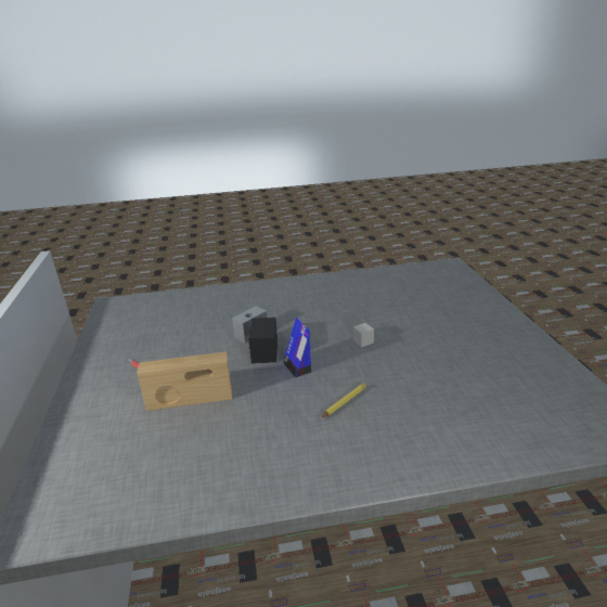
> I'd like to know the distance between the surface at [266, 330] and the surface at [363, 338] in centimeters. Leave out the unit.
19.2
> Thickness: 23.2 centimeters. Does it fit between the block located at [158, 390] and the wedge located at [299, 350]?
no
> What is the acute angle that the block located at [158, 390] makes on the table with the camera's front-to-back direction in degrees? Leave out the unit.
82
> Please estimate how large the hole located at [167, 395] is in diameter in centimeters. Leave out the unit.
4.0
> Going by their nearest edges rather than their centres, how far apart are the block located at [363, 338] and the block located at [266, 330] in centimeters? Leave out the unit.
15.2
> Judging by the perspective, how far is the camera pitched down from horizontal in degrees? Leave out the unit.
28
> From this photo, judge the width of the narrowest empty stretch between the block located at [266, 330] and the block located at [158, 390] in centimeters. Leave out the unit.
7.9
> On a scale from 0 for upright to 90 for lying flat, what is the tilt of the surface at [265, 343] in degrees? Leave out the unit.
2
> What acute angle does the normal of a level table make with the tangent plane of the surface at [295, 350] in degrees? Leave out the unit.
20
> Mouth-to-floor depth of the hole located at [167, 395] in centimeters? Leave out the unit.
0.6
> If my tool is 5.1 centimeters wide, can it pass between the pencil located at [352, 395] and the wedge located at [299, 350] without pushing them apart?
yes
